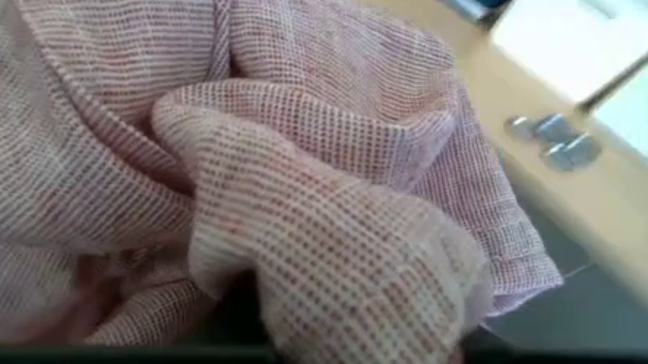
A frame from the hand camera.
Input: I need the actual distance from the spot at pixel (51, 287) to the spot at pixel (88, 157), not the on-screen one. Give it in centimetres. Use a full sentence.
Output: Measured point to point, the spot at pixel (51, 287) and the spot at pixel (88, 157) are 3.9 centimetres apart.
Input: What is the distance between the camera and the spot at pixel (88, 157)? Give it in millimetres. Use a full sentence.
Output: From where the picture was taken, the spot at pixel (88, 157) is about 90 millimetres away.
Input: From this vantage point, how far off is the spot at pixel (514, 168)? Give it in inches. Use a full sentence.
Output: The range from the camera to the spot at pixel (514, 168) is 33.7 inches.
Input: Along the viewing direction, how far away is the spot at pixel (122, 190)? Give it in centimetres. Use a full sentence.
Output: The spot at pixel (122, 190) lies at roughly 9.4 centimetres from the camera.
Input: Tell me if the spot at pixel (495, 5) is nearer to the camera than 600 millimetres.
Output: No.
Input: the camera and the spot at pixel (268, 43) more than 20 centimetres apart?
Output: No.
